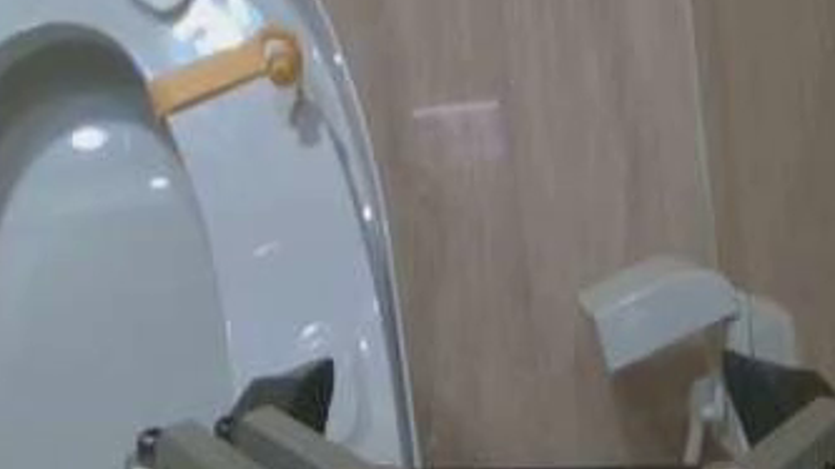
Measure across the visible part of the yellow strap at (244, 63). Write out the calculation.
True span ≈ 8.5 cm
Edge pixels: (150, 87), (298, 51)
Span in pixels = √((298 - 150)² + (87 - 51)²) = 152 px
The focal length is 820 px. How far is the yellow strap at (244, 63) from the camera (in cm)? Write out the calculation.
Distance from the camera = focal length · true span / span in pixels = 820 · 8.5 / 152 = 45.9 cm
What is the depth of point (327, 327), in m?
0.39
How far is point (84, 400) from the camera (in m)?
0.46
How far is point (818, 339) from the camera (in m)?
0.62
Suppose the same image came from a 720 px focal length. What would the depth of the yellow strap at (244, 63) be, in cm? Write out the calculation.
Distance from the camera = focal length · true span / span in pixels = 720 · 8.5 / 152 = 40.3 cm
